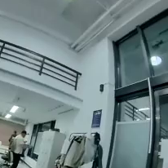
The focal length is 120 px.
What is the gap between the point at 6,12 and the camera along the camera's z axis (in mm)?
3648

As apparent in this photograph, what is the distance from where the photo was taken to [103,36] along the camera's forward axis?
14.309 feet

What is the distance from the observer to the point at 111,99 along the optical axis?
3270 millimetres

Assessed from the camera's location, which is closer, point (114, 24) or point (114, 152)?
point (114, 152)

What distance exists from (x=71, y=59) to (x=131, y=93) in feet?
7.966

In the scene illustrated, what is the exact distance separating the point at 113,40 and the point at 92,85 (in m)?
1.630

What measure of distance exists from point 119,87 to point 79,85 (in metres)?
1.365

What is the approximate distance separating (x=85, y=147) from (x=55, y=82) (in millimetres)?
1936

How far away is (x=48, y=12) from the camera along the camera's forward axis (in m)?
4.042

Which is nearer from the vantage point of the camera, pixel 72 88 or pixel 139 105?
pixel 139 105

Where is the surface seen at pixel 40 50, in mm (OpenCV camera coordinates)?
(-1301, -1135, 3943)

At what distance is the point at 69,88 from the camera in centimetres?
376.9

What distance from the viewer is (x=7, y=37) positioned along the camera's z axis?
3.371 meters

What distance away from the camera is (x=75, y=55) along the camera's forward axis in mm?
4913

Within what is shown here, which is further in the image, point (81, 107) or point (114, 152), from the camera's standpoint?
point (81, 107)

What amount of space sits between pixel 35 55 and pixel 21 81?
1.140 meters

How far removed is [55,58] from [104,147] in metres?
3.052

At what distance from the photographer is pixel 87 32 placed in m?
4.346

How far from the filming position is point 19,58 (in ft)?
10.714

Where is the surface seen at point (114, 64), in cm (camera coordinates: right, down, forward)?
(87.0, -57.3, 389.8)

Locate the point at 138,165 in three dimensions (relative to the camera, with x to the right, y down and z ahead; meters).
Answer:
(1.164, 1.411, 2.160)
